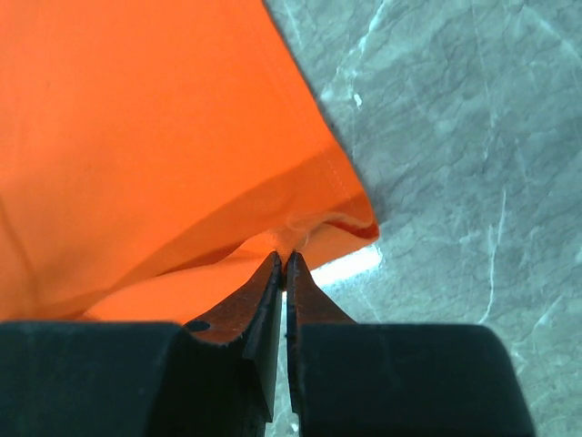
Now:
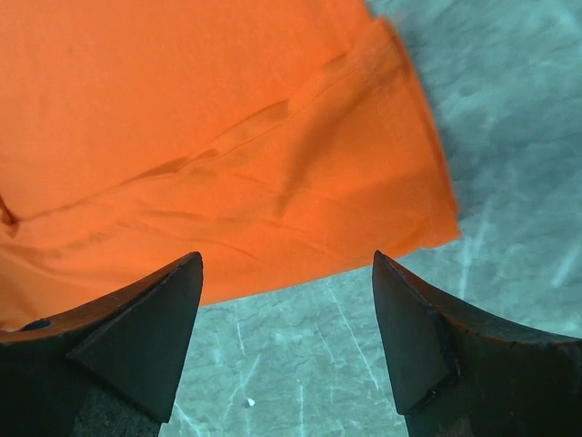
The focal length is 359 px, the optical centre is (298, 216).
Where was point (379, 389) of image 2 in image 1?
hidden
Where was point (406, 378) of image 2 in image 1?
on the gripper
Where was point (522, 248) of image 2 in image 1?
[542, 230]
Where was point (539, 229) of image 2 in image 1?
[555, 210]
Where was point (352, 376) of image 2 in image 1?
hidden
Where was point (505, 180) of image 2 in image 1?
[515, 169]
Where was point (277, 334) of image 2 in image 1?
hidden
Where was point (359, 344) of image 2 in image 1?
hidden
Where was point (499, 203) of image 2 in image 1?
[514, 191]
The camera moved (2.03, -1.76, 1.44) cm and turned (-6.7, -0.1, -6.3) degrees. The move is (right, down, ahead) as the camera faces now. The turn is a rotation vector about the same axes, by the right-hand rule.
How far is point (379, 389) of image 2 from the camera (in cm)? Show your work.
Same point in image 1: hidden, so can't triangulate
Depth by eye ~ 25.1 cm
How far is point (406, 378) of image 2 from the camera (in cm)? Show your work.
Same point in image 1: it moves with the camera, so can't triangulate
Depth by eye ~ 10.1 cm
